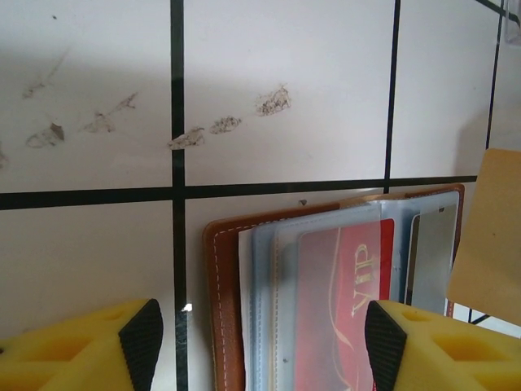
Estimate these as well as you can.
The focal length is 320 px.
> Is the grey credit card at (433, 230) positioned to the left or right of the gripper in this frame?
Right.
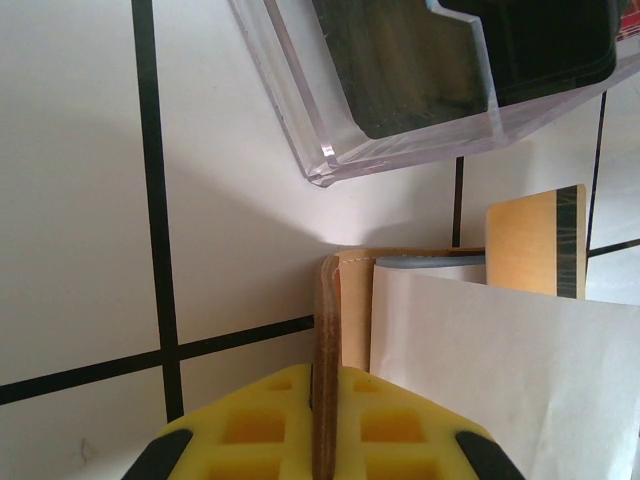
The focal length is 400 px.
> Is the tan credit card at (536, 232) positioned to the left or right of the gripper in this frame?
Right.
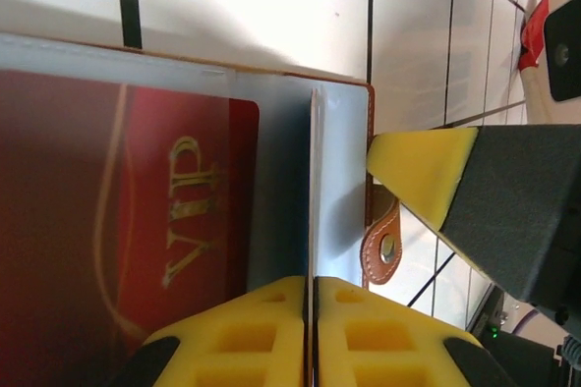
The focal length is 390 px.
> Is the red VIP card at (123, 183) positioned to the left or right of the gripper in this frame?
Left.
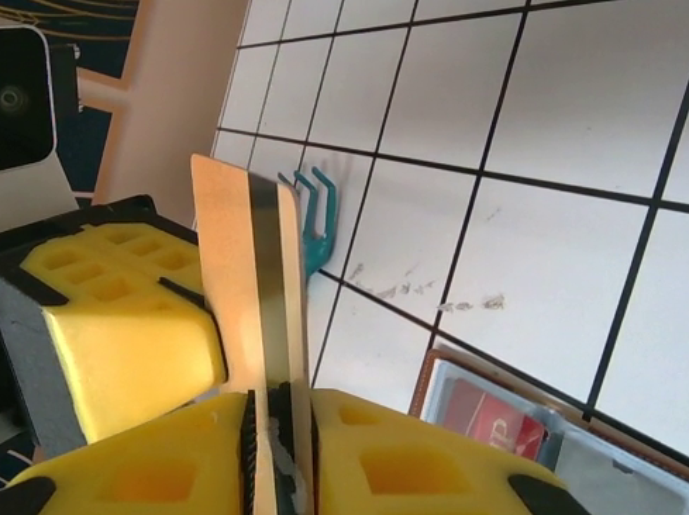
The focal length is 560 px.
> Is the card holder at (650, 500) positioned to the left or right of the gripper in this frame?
Right.
